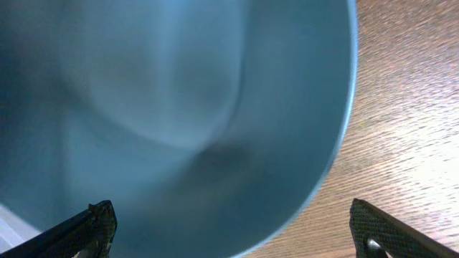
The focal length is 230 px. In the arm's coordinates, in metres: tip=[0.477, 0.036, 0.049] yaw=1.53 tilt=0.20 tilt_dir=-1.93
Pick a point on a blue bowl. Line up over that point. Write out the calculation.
Blue bowl: at (177, 99)
Where the gripper would land: (244, 153)
Error right in the picture ≈ -0.041 m
Error up in the picture ≈ 0.032 m
Picture right, in the arm's axes = (cos(yaw), sin(yaw)) = (cos(1.53), sin(1.53)) = (0.041, 0.999)
Picture up, in the arm's axes = (-sin(yaw), cos(yaw)) = (-0.999, 0.041)
Move = error right × picture right + error up × picture up = -0.041 × (0.041, 0.999) + 0.032 × (-0.999, 0.041) = (-0.034, -0.040) m
New position = tip + move = (0.477, 0.036) + (-0.034, -0.040) = (0.443, -0.004) m
Length of the move = √((-0.034)² + (-0.040)²) = 0.052 m
Already lined up (within 0.02 m)? 0.052 ≥ 0.02, so no
